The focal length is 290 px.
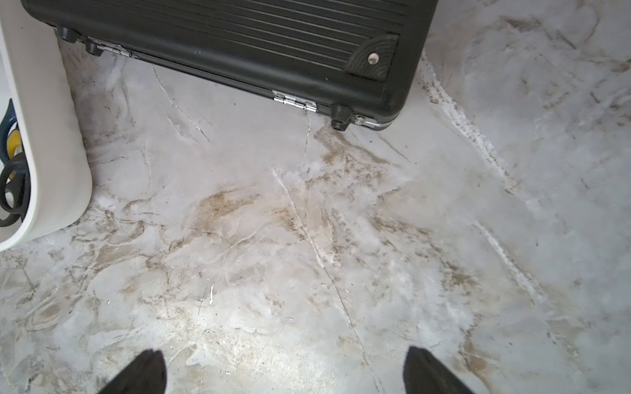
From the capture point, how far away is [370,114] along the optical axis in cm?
18.7

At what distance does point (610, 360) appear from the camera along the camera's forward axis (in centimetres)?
22.4

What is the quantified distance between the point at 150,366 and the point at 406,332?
203 mm

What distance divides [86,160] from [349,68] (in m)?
0.258

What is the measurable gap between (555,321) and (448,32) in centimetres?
20.8

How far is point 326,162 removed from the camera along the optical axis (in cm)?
24.2

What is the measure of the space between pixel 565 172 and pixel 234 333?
10.99 inches

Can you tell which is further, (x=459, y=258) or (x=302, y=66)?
(x=459, y=258)

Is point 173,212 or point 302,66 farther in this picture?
point 173,212

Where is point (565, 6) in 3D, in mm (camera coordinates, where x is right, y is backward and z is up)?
(169, -220, 121)

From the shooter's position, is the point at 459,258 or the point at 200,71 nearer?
the point at 200,71

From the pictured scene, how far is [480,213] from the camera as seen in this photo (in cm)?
23.0

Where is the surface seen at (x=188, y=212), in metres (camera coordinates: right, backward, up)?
(-0.117, -0.257, -0.013)

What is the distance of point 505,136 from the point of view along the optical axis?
0.744ft

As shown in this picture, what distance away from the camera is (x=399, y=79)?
17.4 centimetres

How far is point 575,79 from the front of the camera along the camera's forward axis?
0.725 ft

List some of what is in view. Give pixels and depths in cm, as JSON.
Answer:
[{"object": "flat black latched case", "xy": [235, 3], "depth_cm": 18.4}]

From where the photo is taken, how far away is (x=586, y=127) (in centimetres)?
22.1
